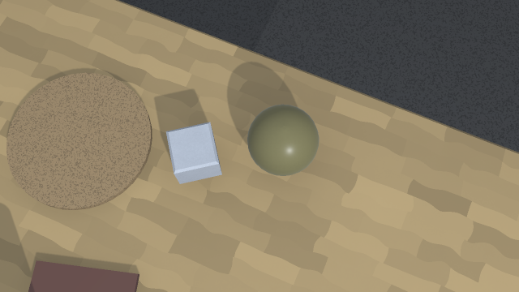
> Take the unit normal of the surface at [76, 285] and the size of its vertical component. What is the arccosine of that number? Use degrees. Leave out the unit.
0
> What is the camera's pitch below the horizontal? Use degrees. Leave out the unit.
71
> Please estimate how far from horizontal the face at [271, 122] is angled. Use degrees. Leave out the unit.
23
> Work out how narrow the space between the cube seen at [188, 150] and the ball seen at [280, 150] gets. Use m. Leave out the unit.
0.017
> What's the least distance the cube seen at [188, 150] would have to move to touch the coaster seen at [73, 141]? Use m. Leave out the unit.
0.013
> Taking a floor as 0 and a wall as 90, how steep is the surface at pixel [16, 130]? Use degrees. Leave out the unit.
0
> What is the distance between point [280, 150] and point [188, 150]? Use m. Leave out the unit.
0.051
